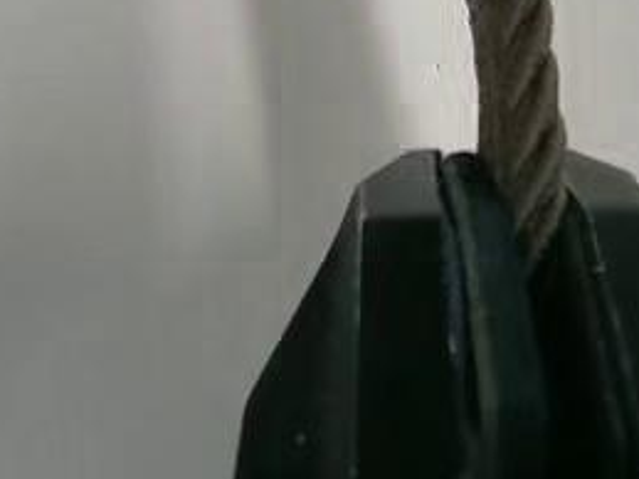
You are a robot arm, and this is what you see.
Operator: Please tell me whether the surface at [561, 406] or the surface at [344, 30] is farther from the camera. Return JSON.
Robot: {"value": "surface at [344, 30]"}
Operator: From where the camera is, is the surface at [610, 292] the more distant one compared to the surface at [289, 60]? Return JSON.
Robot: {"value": false}
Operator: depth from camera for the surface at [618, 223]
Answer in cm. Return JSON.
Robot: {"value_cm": 6.9}
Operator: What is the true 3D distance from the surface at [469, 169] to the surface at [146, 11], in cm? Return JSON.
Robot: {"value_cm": 7.7}
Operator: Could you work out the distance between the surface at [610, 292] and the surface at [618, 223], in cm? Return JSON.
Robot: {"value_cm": 0.7}
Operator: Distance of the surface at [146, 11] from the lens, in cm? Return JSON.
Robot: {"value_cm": 14.0}
